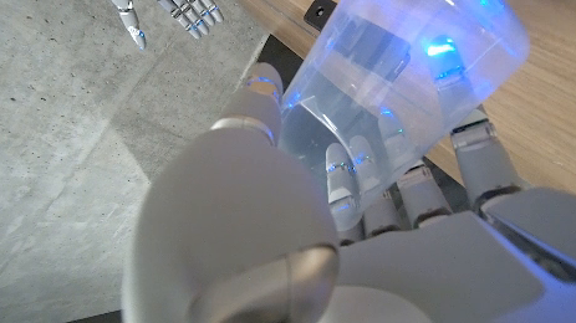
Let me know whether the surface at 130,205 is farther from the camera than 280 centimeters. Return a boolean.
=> false
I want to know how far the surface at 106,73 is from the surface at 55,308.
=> approx. 101.7 centimeters
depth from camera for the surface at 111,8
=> approx. 76.3 centimeters
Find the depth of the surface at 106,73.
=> approx. 84.7 centimeters
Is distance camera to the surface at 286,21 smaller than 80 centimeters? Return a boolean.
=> true
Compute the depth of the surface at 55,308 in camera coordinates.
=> approx. 126.2 centimeters
